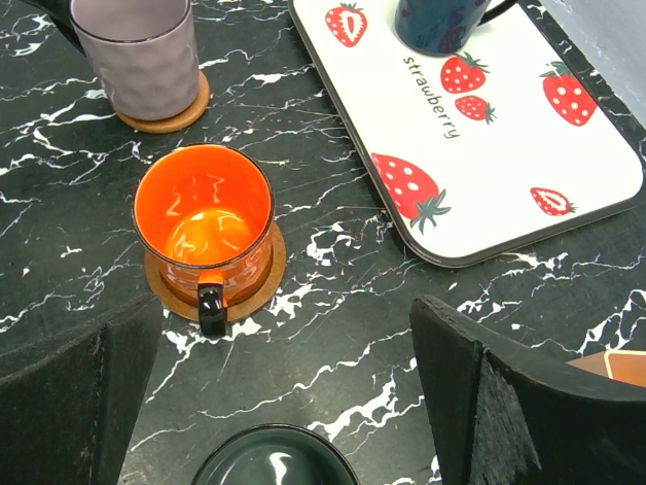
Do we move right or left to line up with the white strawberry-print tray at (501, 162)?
right
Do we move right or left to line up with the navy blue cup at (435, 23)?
right
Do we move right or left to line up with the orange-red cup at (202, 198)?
left
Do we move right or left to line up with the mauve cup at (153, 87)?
left
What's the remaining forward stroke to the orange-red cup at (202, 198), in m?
0.164 m
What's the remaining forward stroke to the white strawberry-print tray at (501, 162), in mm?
253 mm
